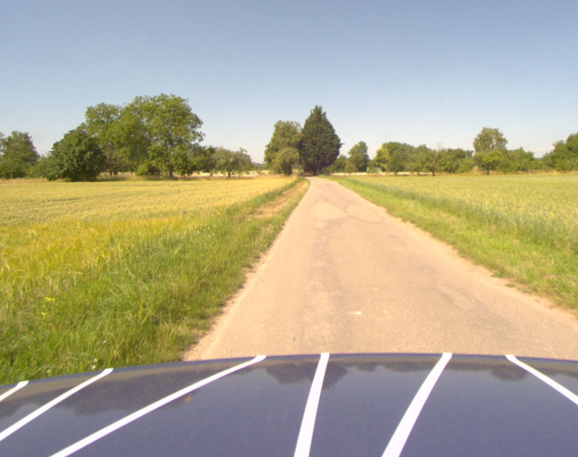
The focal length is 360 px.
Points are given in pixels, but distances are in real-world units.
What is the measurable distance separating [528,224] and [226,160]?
55.6m

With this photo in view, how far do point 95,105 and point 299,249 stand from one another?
75.7 metres

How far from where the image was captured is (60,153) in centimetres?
5385

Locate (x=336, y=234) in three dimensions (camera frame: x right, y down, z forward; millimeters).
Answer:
(1258, 132, 9369)

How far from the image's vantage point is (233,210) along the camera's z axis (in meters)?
12.9

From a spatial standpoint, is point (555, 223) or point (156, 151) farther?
point (156, 151)

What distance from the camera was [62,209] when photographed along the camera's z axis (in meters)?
17.1

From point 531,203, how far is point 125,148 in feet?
198

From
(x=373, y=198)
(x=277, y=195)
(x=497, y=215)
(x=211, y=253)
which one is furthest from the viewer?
(x=277, y=195)

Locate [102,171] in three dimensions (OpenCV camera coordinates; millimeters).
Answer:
(-27608, -8909, 56741)

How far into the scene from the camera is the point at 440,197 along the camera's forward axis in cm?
1318

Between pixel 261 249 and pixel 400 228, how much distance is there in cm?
443

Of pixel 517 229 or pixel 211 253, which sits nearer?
pixel 211 253

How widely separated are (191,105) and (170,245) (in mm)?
61623

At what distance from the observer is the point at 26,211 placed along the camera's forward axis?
16.3 meters

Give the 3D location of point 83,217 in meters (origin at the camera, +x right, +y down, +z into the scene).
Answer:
(-7.21, -0.48, 13.81)

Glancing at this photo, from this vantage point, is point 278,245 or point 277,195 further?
point 277,195

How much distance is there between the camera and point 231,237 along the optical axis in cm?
809

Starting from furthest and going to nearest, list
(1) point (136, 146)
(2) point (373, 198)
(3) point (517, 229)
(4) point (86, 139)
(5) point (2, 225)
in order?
(1) point (136, 146) → (4) point (86, 139) → (2) point (373, 198) → (5) point (2, 225) → (3) point (517, 229)

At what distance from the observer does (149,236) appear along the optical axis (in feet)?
25.8

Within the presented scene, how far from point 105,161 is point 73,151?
4.55 meters

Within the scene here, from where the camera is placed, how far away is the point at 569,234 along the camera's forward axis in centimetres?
624

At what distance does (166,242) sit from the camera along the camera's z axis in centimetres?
748
